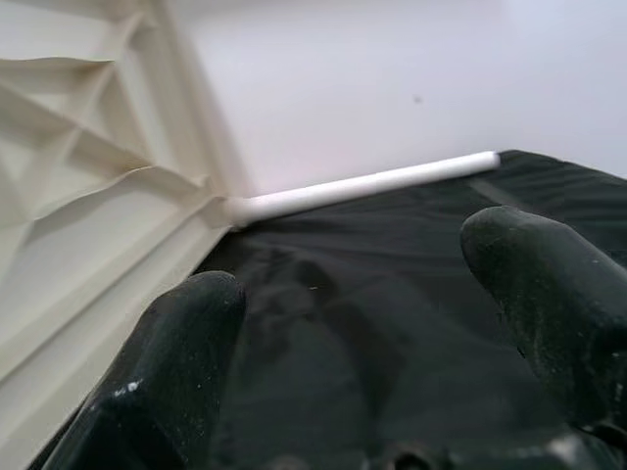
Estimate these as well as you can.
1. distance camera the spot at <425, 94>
about 51.2 cm
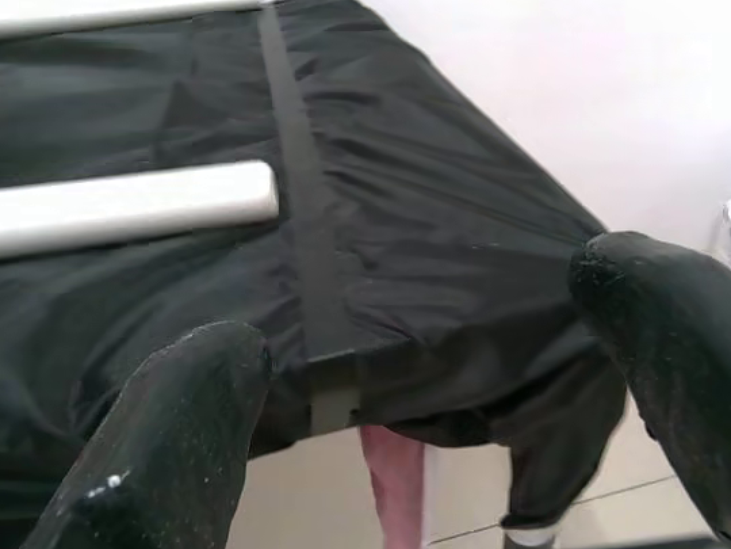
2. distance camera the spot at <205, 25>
about 49.0 cm
